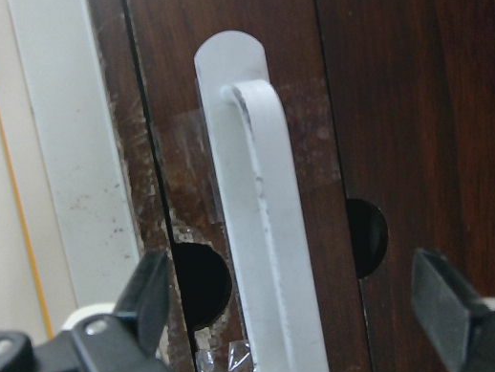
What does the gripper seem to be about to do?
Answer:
It seems to be reaching for the white handle, perhaps to pull it.
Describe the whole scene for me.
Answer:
A white handle is mounted on a dark brown wood-look panel, with dark rounded cutouts on either side of it. Pale strips run along the left side, and dark gripper fingers show at the lower left and right edges.
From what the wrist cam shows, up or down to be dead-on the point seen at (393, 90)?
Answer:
up
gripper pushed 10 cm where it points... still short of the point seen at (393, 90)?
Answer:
no
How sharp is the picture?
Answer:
Somewhat soft and grainy
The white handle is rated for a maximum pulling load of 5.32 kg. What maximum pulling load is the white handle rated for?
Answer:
5.32 kg
